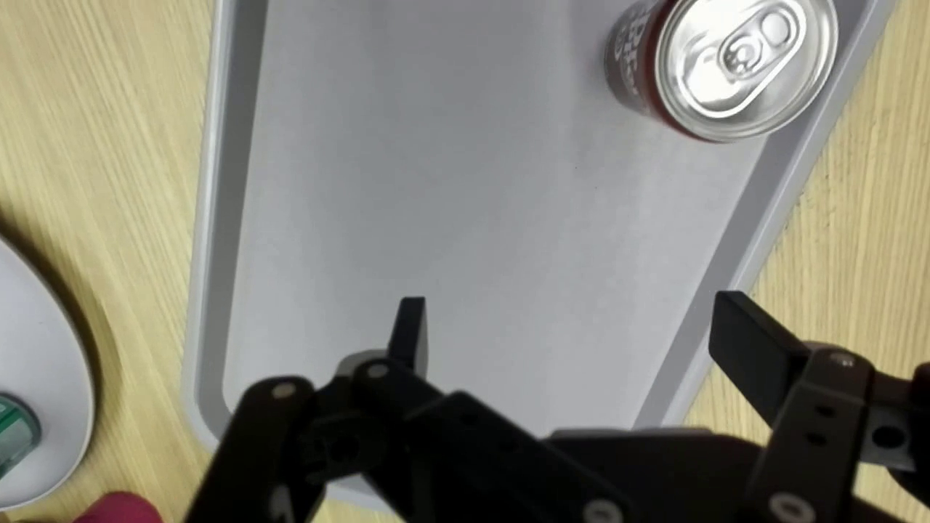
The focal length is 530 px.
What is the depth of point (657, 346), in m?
0.319
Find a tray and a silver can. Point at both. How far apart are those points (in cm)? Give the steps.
Tray: pixel (434, 168), depth ≈ 29.3 cm
Silver can: pixel (718, 64), depth ≈ 16.7 cm
Gap across the image ≈ 9.8 cm
Depth gap = 29.3 − 16.7 = 12.6 cm
Straight-line distance = √(gap across the image² + depth gap²) = √(9.8² + 12.6²) = 16.0 cm
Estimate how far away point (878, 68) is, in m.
0.257
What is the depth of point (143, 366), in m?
0.361
